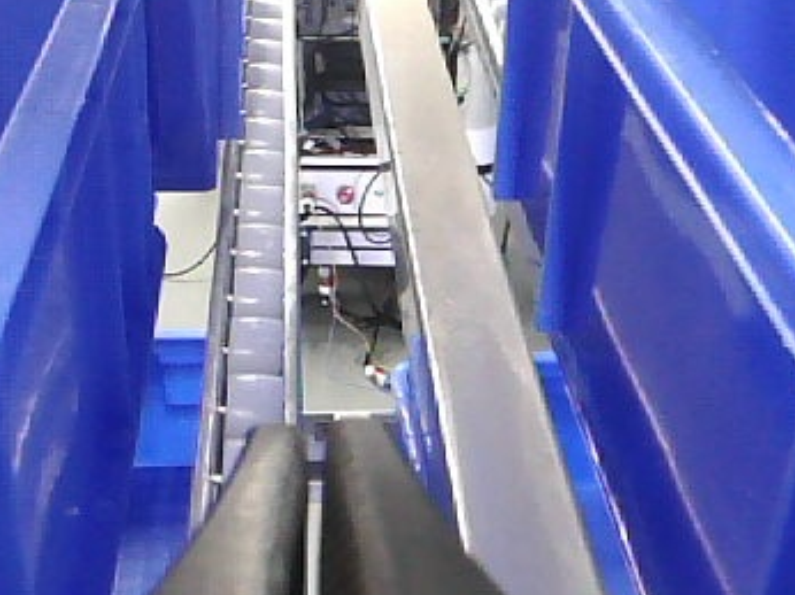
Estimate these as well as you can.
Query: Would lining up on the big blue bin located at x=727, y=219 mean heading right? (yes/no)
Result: Yes.
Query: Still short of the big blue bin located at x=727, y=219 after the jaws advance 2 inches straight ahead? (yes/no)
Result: Yes.
